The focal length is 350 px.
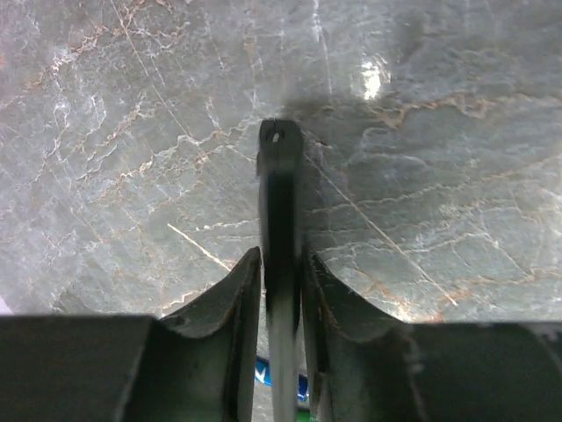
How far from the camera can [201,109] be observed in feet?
0.458

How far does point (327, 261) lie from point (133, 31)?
0.123 metres

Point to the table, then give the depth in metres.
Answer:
(132,133), 0.165 metres

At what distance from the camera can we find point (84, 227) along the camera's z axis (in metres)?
0.231

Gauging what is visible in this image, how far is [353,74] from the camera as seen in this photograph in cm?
10.6

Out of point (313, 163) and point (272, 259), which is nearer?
point (272, 259)

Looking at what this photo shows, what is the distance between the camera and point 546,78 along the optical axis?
86 millimetres

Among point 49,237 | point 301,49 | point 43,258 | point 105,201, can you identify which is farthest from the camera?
point 43,258

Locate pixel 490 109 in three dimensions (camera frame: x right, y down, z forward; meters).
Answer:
(0.056, -0.028, 0.094)

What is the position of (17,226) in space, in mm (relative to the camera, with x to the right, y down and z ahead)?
(-225, 12, 284)

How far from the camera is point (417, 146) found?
10.8 centimetres

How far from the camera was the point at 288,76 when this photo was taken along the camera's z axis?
0.117 m

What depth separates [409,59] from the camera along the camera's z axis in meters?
0.097

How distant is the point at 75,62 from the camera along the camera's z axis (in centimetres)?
16.1

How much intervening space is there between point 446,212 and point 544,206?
1.05 inches

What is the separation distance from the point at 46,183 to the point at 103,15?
0.136 m

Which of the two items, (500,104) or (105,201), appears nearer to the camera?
(500,104)

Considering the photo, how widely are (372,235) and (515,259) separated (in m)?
0.047
